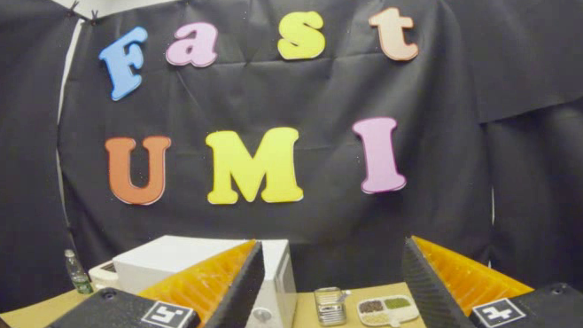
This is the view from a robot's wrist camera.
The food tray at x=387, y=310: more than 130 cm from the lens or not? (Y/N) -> N
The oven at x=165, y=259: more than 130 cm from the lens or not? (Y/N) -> N
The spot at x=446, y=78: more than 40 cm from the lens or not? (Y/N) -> Y
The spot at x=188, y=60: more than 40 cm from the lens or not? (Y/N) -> Y
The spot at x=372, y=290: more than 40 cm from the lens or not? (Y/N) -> Y
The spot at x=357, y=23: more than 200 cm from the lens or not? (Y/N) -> N
